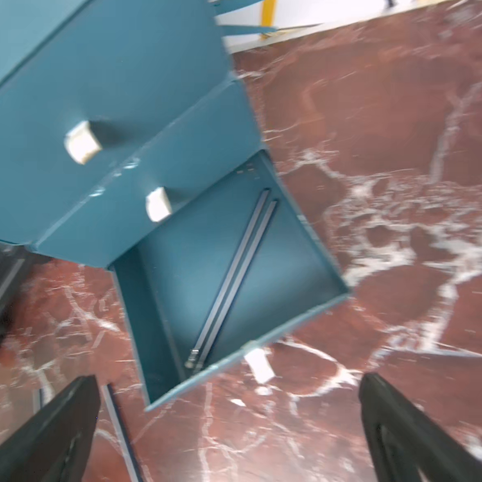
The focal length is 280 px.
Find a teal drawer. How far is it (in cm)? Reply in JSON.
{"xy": [172, 271], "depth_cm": 32.1}
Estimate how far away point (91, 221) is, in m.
0.212
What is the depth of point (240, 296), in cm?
28.5
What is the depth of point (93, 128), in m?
0.158
